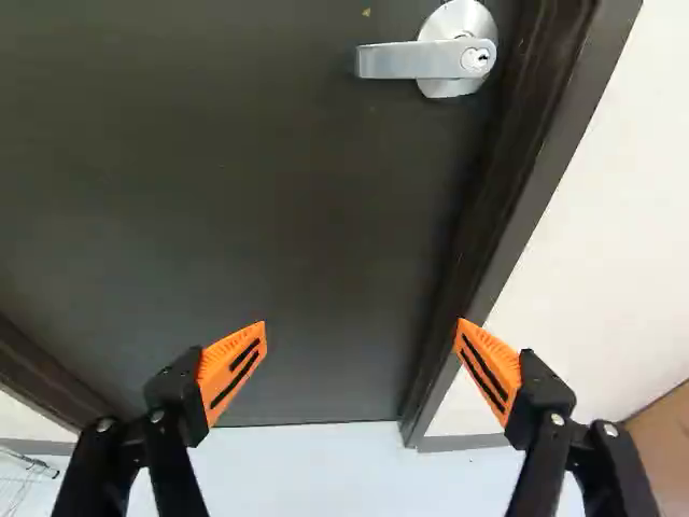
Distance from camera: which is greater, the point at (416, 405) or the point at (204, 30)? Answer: point at (416, 405)
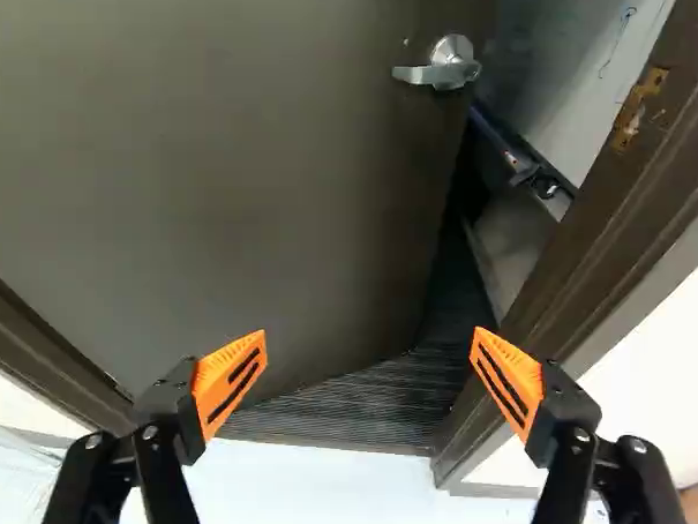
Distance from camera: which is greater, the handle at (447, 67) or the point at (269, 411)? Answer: point at (269, 411)
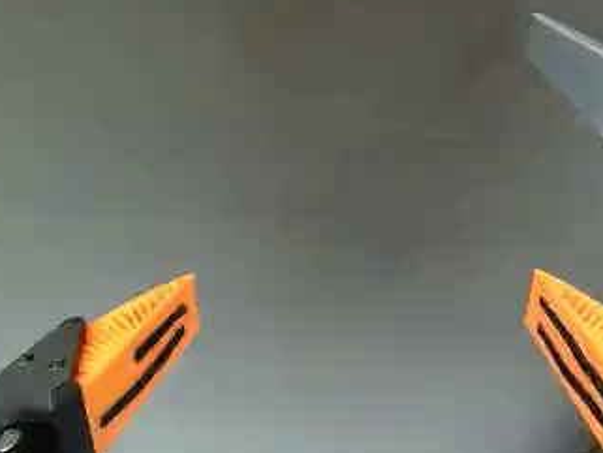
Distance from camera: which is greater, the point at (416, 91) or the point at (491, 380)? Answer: point at (491, 380)
